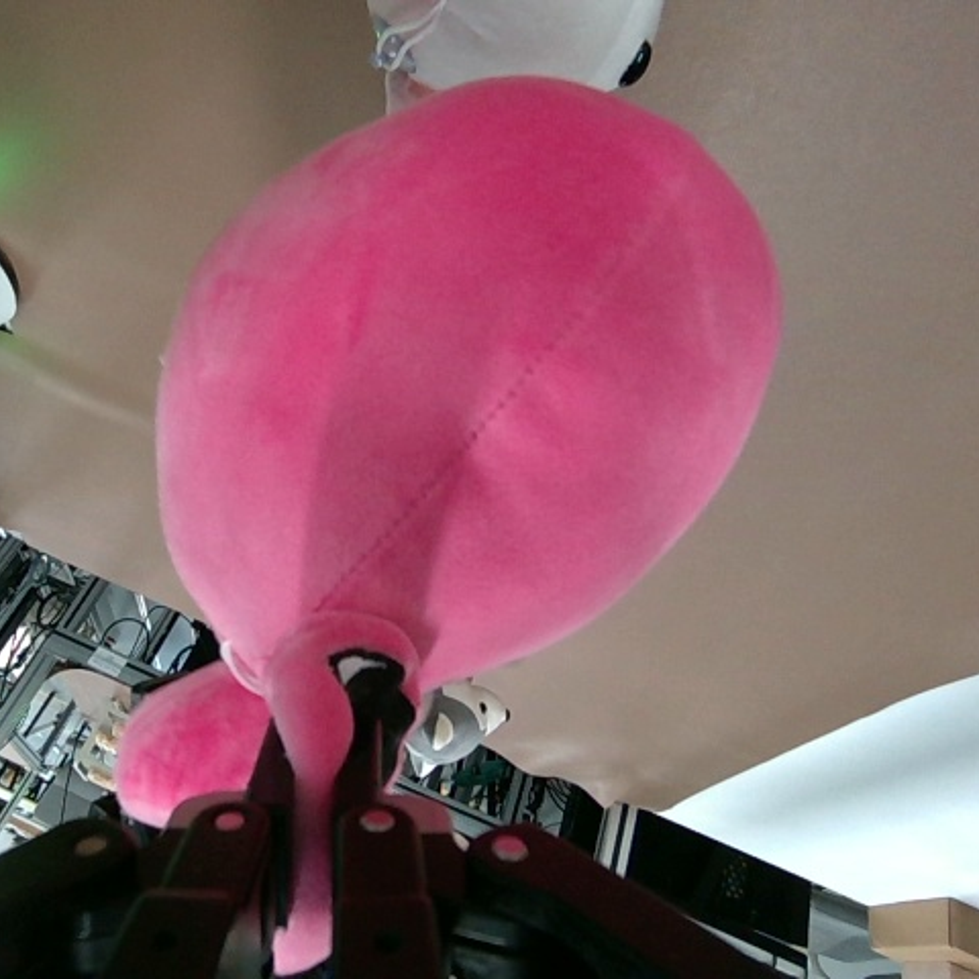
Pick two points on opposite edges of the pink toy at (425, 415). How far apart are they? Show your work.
Actual span ~ 18.7 cm
Edge pixels: (118, 780), (670, 125)
Span in the image = sqrt((670 - 118)**2 + (780 - 125)**2) = 857 px
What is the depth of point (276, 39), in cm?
47.4
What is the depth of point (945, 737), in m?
0.778
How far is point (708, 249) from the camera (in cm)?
15.9
